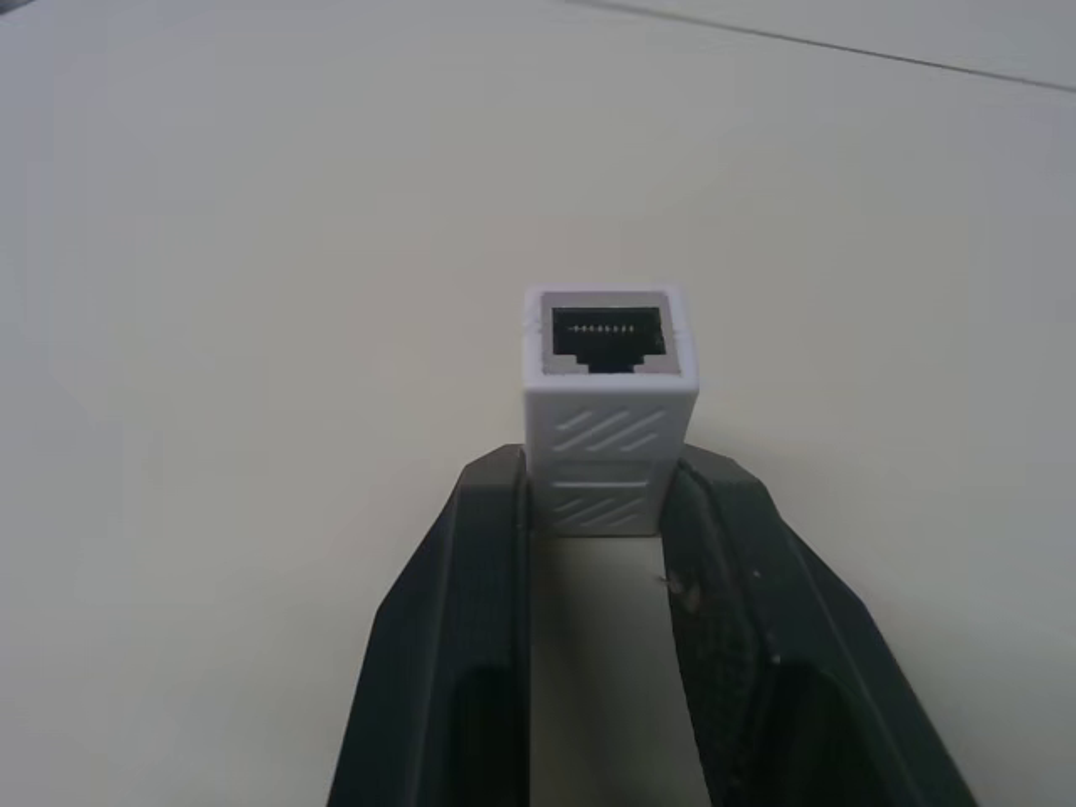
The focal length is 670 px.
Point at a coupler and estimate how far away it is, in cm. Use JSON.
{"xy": [606, 406], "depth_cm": 7.7}
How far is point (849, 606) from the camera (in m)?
0.062
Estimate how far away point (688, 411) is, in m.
0.078
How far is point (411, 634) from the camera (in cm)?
6.2
